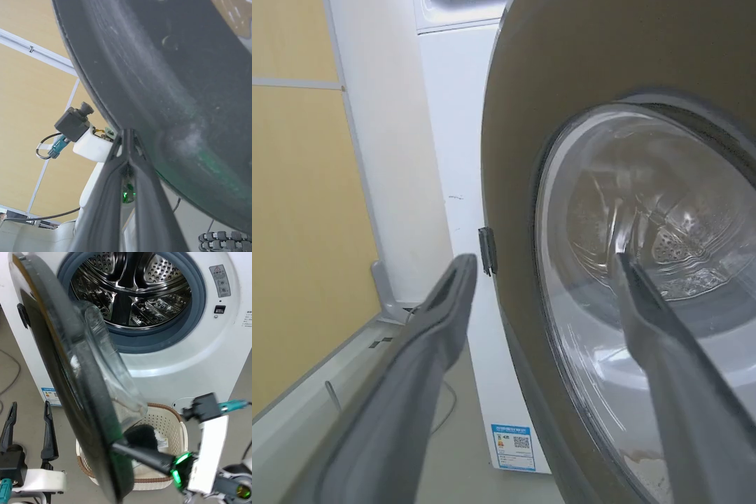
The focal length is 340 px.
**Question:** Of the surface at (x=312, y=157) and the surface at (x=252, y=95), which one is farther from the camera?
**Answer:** The surface at (x=312, y=157) is the more distant one.

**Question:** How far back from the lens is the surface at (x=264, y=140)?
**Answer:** The camera is 31.8 inches from the surface at (x=264, y=140).

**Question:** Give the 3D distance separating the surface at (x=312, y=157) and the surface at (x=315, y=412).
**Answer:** Estimated: 25.5 inches.

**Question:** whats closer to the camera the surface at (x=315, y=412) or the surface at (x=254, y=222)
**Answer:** The surface at (x=254, y=222), it seems.

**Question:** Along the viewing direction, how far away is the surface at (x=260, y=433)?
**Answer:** Around 33.1 inches.

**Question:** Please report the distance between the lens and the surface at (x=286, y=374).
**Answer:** Its depth is about 35.0 inches.

